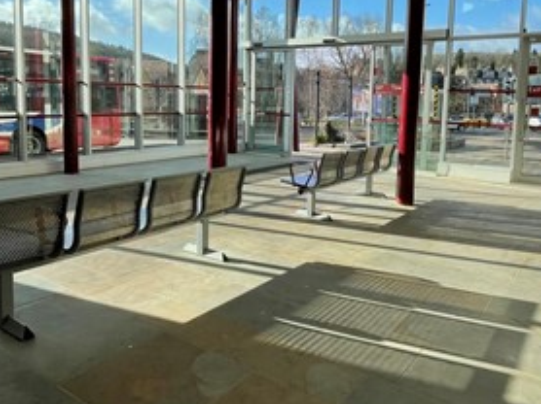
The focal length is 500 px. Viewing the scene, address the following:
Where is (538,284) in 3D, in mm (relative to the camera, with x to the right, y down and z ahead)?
(2167, 642, 4087)

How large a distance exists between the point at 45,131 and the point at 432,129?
303 inches

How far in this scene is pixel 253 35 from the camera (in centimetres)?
1252

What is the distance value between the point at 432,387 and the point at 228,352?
3.63 ft

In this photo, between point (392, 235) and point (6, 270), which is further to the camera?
point (392, 235)

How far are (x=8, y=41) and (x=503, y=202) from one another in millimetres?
8789

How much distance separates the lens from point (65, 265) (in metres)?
4.34

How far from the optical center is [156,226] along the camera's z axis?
158 inches

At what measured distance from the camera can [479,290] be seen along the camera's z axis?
156 inches

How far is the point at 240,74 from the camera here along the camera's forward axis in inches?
497

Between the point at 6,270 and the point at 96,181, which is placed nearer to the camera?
the point at 6,270

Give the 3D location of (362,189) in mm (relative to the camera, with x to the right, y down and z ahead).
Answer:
(1521, -254, 8162)

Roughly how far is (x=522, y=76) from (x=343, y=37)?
348 cm

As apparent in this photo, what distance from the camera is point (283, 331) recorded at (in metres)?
3.23

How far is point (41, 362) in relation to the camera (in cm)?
285

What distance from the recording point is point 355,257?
15.4ft

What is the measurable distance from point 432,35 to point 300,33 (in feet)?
11.4

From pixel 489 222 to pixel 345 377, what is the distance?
4.21m

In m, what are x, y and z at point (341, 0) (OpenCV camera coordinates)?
(1.61, -4.58, 10.79)

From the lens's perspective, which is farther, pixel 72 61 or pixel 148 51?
pixel 148 51

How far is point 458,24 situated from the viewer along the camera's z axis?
936cm

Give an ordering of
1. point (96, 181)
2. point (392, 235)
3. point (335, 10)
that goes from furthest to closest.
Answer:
point (335, 10) → point (96, 181) → point (392, 235)

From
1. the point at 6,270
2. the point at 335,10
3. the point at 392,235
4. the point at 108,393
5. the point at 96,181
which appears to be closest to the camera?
the point at 108,393
